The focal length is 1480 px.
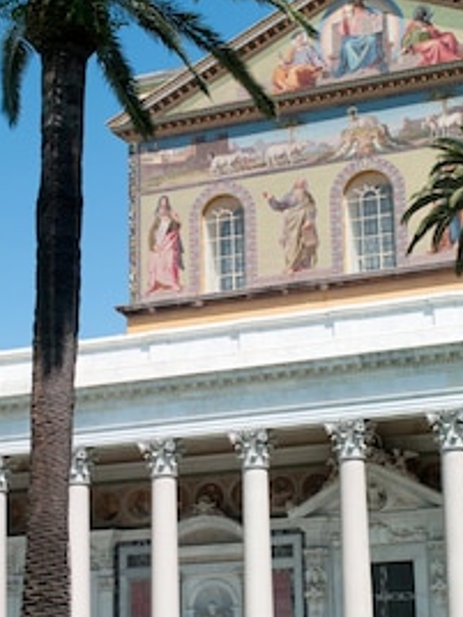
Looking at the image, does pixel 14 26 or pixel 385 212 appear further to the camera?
pixel 385 212

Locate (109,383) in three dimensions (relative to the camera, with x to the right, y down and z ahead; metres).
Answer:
(-3.41, 2.09, 41.58)

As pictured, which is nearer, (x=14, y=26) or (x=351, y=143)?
(x=14, y=26)

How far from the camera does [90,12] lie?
21.5 m

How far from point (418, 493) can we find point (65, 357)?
25304mm

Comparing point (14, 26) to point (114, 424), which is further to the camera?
point (114, 424)

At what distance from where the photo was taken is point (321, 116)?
46.4 meters

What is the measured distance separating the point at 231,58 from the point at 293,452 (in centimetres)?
2414

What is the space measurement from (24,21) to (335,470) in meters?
25.2

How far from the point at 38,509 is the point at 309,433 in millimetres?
23360

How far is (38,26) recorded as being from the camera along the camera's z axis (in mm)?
22245

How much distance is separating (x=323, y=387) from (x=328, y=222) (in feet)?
25.3

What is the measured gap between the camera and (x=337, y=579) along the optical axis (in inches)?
1799

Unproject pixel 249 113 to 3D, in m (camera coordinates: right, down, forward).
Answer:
(0.60, -6.21, 47.54)

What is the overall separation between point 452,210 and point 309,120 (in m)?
13.3

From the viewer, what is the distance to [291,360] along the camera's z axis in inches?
1562

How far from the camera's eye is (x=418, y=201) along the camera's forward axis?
35.3 meters

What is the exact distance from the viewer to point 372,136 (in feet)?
150

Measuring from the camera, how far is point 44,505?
2053cm

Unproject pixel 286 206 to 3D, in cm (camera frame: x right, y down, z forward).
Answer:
(173, -320, 4641)

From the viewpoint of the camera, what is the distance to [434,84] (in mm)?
44818
